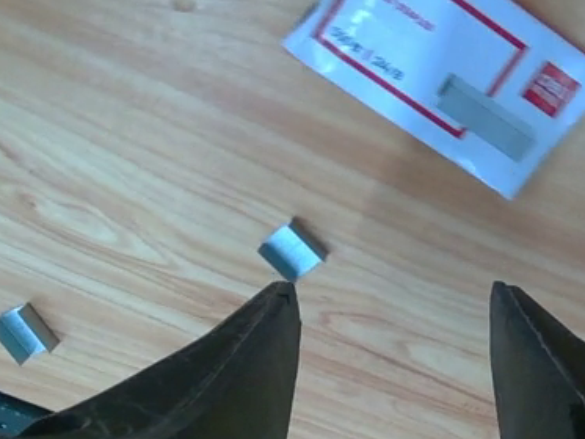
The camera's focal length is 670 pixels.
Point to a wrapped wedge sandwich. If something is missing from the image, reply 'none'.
none
Say the depth of the staples near (485,116). Measure in centimeters. Roughly is fine. If something is missing from the image, reply 'none'.
around 15cm
Report the depth value at the small white-and-red box near (425,50). Measure in centimeters. Roughly is fine. If something is missing from the image, reply 'none'.
around 15cm
